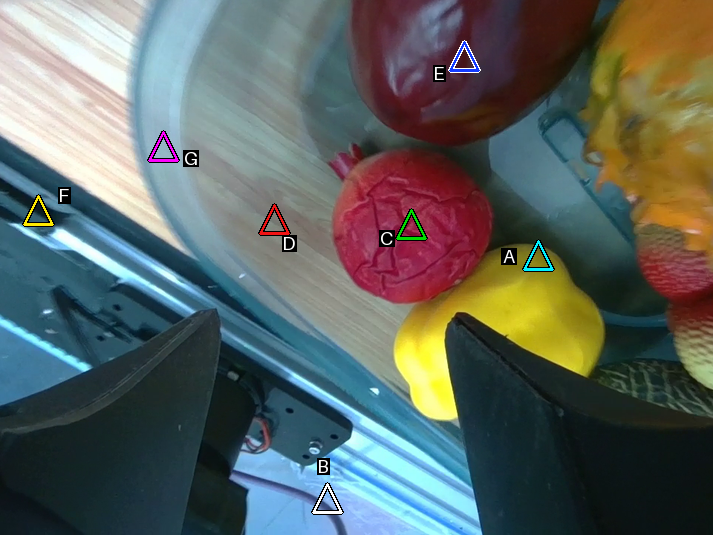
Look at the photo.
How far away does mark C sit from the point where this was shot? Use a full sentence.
Mark C appears at a camera distance of 18.2cm.
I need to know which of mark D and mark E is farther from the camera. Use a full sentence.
Between mark D and mark E, the more distant from the lens is mark D.
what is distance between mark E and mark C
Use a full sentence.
The vector from mark E to mark C has a length of 6.3cm.
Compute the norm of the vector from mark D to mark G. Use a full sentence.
Measured in 3D, the distance from mark D to mark G is 11.0cm.
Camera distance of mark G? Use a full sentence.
The distance between the lens and mark G is 16.0cm.
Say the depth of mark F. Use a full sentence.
Mark F has a depth from the camera of 29.5cm.
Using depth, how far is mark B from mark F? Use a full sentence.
Between mark B and mark F, the distance is 32.9cm.
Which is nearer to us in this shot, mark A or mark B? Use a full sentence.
From the camera's viewpoint, the closer of mark A and mark B is mark A.
